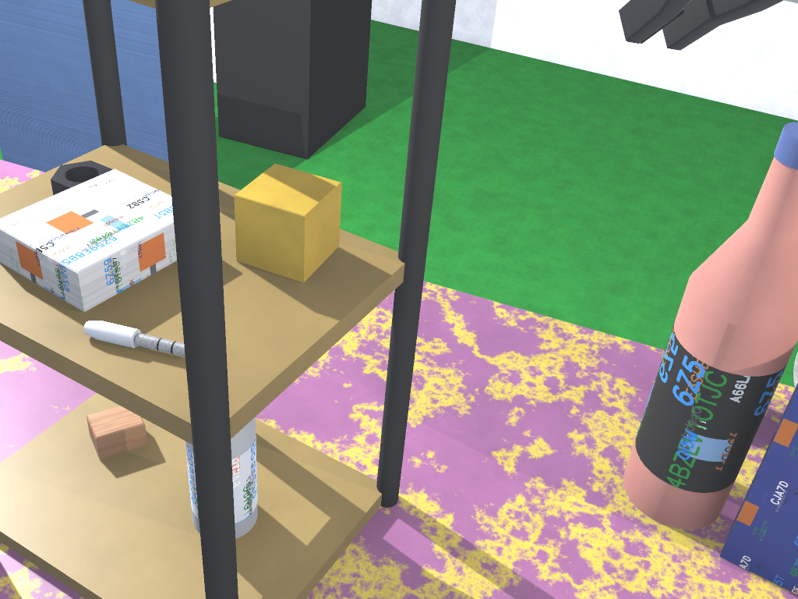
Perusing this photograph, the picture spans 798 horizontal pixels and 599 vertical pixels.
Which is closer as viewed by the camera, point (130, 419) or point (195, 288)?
point (195, 288)

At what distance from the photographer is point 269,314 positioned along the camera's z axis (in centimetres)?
46.4

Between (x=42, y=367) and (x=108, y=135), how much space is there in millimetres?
237

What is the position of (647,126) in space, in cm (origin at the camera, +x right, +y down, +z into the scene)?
(93.1, -64.8, 327.0)

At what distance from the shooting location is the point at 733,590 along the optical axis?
60.4cm

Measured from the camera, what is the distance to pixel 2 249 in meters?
0.473

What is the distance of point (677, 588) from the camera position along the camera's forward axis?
60.2cm

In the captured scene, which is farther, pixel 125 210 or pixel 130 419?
pixel 130 419

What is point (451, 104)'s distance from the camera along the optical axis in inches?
129.53

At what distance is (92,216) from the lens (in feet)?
1.577

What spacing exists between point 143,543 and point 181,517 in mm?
31

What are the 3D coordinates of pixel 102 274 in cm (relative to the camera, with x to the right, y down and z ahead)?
(-15.4, -1.3, 45.2)

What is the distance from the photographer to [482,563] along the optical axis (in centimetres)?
60.6

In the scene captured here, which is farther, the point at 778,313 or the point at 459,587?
the point at 459,587

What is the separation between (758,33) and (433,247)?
1.770 m

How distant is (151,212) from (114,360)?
101mm

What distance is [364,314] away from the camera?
48.9 centimetres
